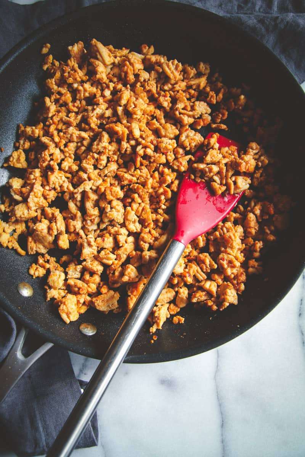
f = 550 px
The photo places the red silicone spatula at (201, 203) at a depth of 48.6 cm.
From where the picture was taken, the point at (127, 272) is about 47.9 cm away.
The camera is separated from the point at (75, 187) by 50.6 cm.
The photo places the point at (66, 272) at a depth of 50.2 cm.
The segment joining the red silicone spatula at (201, 203) and the point at (251, 75) has a length of 13.6 cm.
Relative to the camera, the point at (251, 75) sits at a depth of 51.9 cm.
The vector from the point at (127, 272) to the point at (75, 187) has a length of 9.3 cm.
